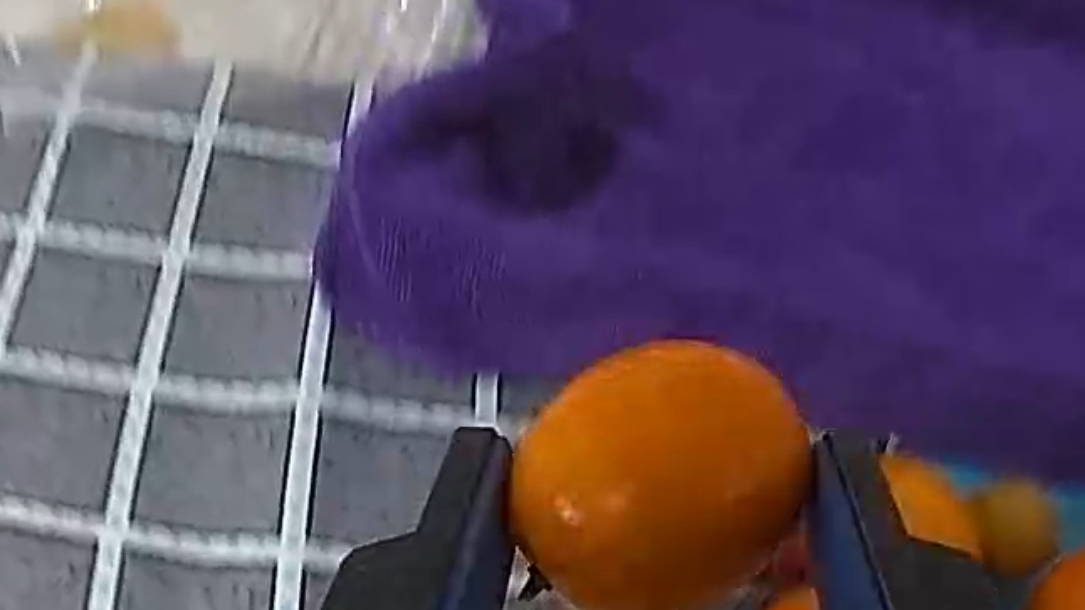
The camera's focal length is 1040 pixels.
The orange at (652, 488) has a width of 3.3 centimetres.
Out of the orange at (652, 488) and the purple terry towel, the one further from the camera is the purple terry towel.
